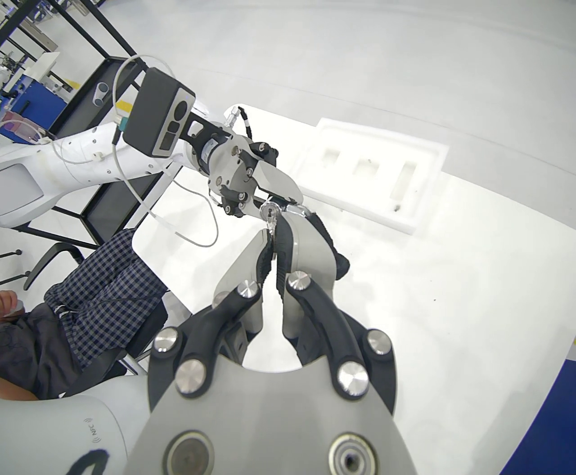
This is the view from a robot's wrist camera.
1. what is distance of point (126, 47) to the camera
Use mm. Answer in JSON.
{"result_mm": 721}
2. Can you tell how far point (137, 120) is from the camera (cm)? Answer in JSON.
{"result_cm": 18.0}
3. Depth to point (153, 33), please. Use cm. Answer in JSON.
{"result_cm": 278.6}
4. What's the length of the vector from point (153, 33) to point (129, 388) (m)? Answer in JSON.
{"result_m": 4.147}
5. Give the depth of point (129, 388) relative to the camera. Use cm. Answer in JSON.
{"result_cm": 36.1}
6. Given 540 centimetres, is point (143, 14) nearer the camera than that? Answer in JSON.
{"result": true}
